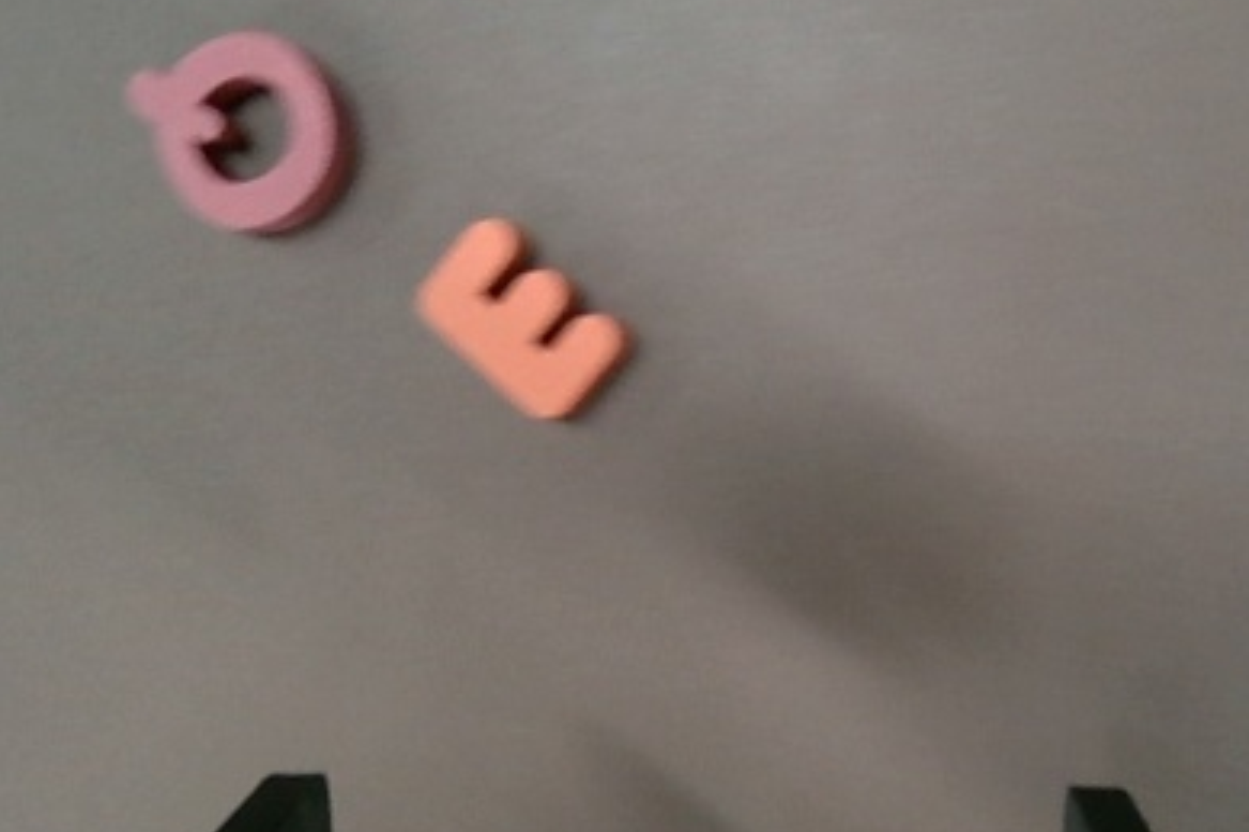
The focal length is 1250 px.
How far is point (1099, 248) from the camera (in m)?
0.196
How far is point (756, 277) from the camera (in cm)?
20.6
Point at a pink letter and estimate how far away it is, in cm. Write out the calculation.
Position in the image: (184, 101)
Opposite edges: (204, 45), (294, 226)
Size in the image = sqrt((294 - 204)^2 + (226 - 45)^2) = 202 px
Real size ≈ 3.5 cm
Depth = focal length * real size / size in the image = 1250 * 3.5 / 202 = 21.7 cm
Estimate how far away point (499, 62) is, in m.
0.211
